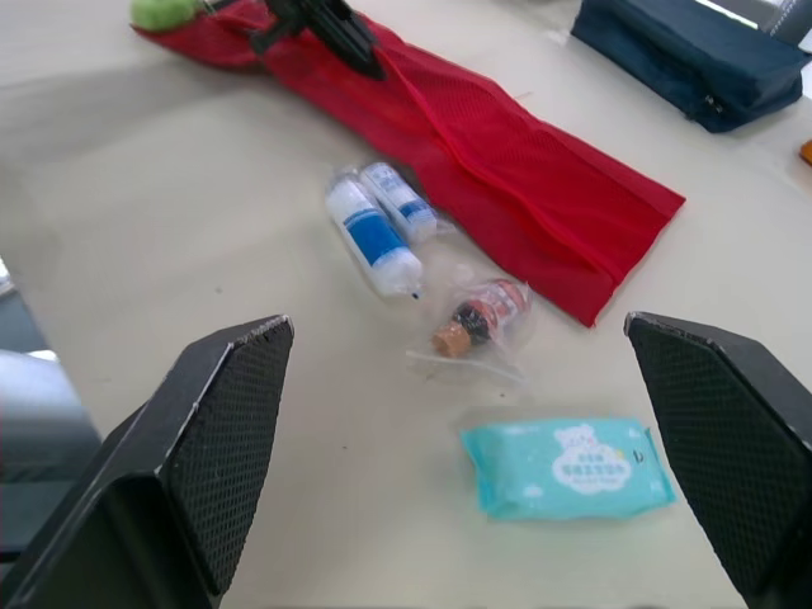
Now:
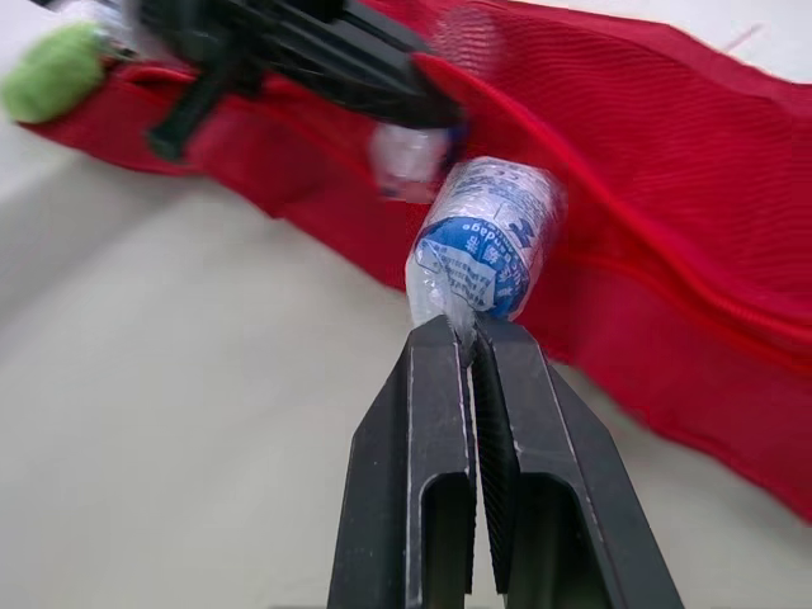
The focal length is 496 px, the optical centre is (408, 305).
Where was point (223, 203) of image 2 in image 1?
[268, 98]
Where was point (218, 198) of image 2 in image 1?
[265, 95]
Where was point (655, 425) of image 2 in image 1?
[450, 212]
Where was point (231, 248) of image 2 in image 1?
[271, 118]
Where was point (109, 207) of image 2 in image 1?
[199, 84]
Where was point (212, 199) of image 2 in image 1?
[262, 95]
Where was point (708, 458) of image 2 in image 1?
[468, 227]
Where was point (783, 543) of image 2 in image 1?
[485, 254]
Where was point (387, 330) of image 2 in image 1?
[347, 165]
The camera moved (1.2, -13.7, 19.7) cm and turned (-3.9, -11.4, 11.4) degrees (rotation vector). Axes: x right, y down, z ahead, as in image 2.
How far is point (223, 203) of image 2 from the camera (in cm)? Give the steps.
In image 1: (268, 98)
Lens distortion: small
Corrected for the turn = (268, 98) rotated by (3.9, 11.4, -11.4) degrees = (327, 89)
Disparity in y = 89 − 203 = -114 px
Pixels from centre = 89 − 305 = -216 px
Depth = (focal length × move down − pixels from centre × move ahead) ÷ disparity = (496 × (-13.7) − (-216) × 19.7) ÷ (-114) = (-6795.2 − (-4255.2)) ÷ (-114) = -2540 ÷ (-114) = 22.3 cm
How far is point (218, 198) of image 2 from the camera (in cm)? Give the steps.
In image 1: (265, 95)
Lens distortion: small
Corrected for the turn = (265, 95) rotated by (3.9, 11.4, -11.4) degrees = (323, 87)
Disparity in y = 87 − 198 = -111 px
Pixels from centre = 87 − 305 = -218 px
Depth = (focal length × move down − pixels from centre × move ahead) ÷ disparity = (496 × (-13.7) − (-218) × 19.7) ÷ (-111) = (-6795.2 − (-4294.6)) ÷ (-111) = -2500.6 ÷ (-111) = 22.5 cm
